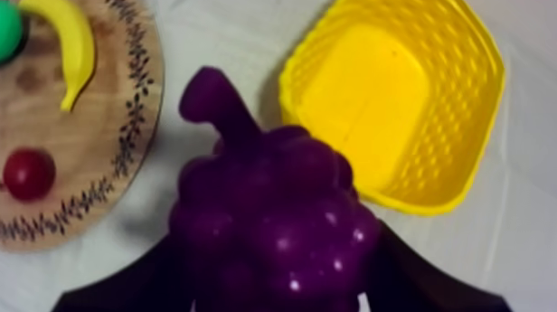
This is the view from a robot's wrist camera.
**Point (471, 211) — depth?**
About 13.7 inches.

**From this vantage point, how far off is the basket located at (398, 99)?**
13.5 inches or so.

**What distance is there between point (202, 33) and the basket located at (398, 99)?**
That's roughly 8.1 inches.

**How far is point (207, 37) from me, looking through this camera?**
It's roughly 12.7 inches from the lens.

